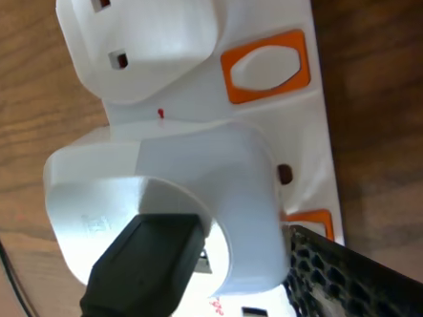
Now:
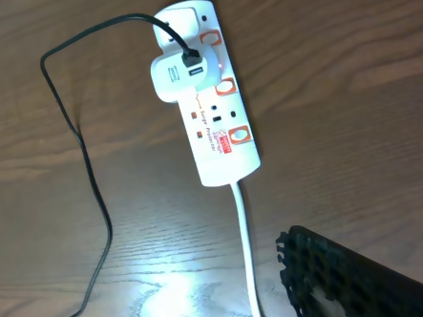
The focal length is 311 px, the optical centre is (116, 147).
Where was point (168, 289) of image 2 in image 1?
out of view
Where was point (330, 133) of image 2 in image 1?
out of view
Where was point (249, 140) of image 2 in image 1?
out of view
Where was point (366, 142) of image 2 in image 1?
out of view
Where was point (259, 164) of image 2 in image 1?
out of view
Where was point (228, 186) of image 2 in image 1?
out of view
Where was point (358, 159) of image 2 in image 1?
out of view
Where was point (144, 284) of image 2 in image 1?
out of view
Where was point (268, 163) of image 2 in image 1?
out of view
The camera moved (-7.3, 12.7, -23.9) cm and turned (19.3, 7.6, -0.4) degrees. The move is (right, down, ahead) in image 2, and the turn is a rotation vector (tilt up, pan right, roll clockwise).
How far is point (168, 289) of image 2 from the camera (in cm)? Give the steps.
Match in image 1: out of view, so can't triangulate
Estimated depth ≈ 38.9 cm
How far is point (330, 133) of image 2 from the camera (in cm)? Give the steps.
Match in image 1: out of view, so can't triangulate
Estimated depth ≈ 32.2 cm
